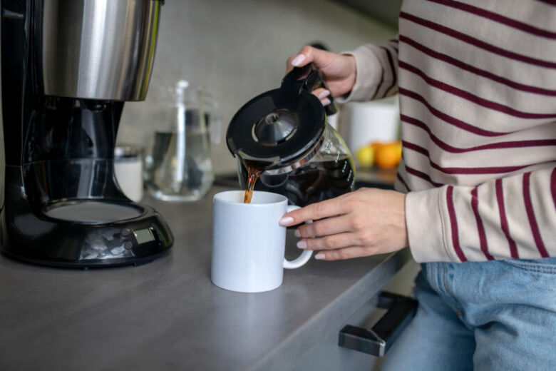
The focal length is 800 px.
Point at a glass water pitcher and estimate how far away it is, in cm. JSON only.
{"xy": [182, 145], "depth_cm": 138.4}
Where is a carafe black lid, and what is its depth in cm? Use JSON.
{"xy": [280, 121], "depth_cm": 89.4}
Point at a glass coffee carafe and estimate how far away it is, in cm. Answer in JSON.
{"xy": [291, 143], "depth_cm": 86.7}
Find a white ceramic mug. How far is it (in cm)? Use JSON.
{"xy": [250, 242], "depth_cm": 88.0}
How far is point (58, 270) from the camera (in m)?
0.933
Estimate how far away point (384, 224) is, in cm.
93.8
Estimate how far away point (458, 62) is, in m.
0.965
